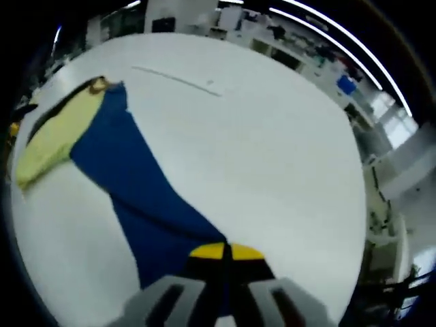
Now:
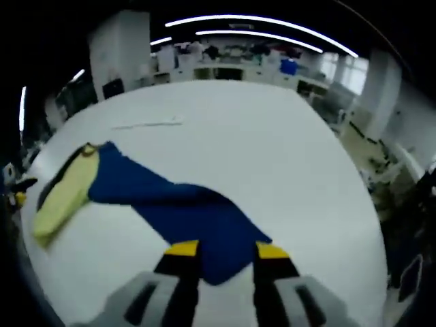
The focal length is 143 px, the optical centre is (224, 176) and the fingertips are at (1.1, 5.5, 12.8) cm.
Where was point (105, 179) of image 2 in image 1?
[95, 137]
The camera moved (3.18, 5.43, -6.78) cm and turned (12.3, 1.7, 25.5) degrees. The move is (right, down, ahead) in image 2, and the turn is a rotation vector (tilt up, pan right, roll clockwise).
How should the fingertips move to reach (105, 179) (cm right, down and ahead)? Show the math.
In image 1: (95, 137)
Lens distortion: too large to triangulate
Estimated depth ≈ 20.9 cm
Right of the camera ≈ -23.3 cm
Down from the camera ≈ 0.5 cm
From the fingertips = (right, down, depth) - fingertips = (-23.3, 0.5, 20.9) - (1.1, 5.5, 12.8) = (-24.4, -5.0, 8.1) cm
Is that point where the fingertips would close? no
